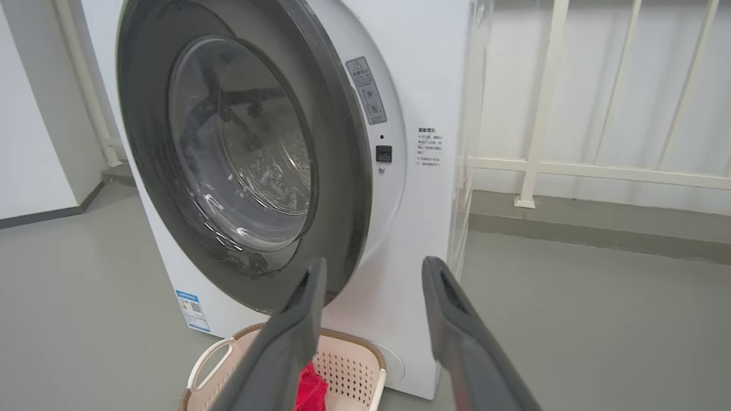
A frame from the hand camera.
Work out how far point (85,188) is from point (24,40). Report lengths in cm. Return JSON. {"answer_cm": 65.4}
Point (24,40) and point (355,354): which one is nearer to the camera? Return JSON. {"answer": "point (355,354)"}
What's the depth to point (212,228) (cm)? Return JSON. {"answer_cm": 58.1}
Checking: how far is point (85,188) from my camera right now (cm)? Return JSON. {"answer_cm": 155.5}
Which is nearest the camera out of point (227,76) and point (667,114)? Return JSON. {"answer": "point (227,76)"}
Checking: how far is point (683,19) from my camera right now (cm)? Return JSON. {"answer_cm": 95.0}
